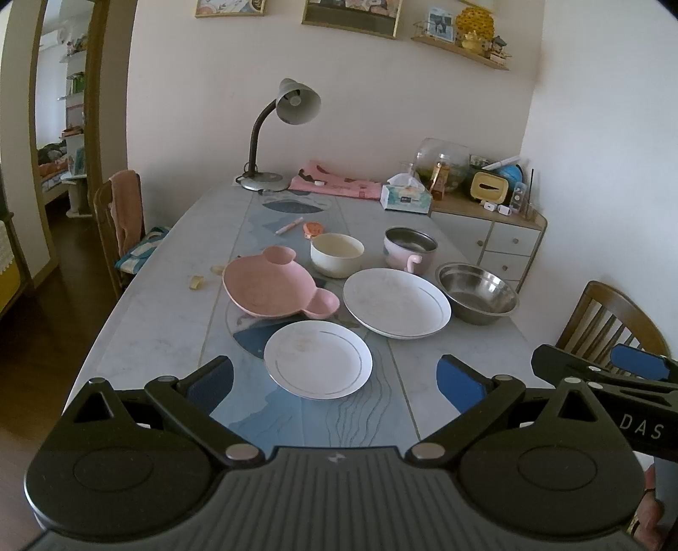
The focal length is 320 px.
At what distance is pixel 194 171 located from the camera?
4.062 feet

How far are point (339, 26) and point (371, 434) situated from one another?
134.1cm

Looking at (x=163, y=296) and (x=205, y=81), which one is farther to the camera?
(x=205, y=81)

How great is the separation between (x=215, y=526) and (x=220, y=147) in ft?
4.571

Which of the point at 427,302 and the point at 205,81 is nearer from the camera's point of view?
the point at 427,302

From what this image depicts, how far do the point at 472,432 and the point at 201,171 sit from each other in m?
1.430

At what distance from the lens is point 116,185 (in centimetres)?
100.6

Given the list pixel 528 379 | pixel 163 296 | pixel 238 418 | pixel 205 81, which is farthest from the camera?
pixel 205 81

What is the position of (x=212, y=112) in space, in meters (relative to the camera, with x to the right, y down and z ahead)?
(-0.509, -0.704, 1.108)

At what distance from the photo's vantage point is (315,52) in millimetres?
1024

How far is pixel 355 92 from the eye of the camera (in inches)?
44.77

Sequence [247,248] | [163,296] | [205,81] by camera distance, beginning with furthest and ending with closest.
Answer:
[205,81], [247,248], [163,296]

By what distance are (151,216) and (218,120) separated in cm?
56.4

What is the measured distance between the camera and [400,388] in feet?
1.431

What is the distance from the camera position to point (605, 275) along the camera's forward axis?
2.844 ft

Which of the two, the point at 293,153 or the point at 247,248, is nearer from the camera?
the point at 247,248

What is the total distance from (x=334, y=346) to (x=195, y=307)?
25.3 centimetres

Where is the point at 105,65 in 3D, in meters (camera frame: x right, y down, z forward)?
(-1.943, -1.829, 1.652)

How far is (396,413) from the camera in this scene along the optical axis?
1.303 ft

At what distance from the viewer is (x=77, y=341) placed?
124.0 centimetres

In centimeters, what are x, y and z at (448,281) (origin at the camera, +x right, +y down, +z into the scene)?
(24.2, -0.2, 65.4)

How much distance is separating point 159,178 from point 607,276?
74.62 inches

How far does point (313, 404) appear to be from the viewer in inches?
15.63
